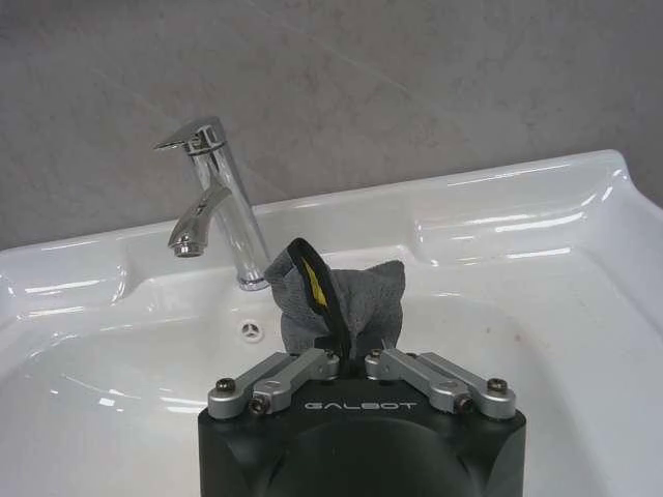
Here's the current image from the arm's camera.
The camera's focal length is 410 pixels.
viewer distance to the point at (x=28, y=440) - 41.0 centimeters
farther object (the point at (x=59, y=422) | the point at (x=534, y=326)) - the point at (x=59, y=422)
the point at (x=440, y=146) depth estimate - 45.3 centimeters
the point at (x=28, y=440) to the point at (x=59, y=422) dist - 2.9 centimeters
camera range to the point at (x=551, y=49) - 39.6 centimeters
the point at (x=251, y=255) observed depth - 45.6 centimeters
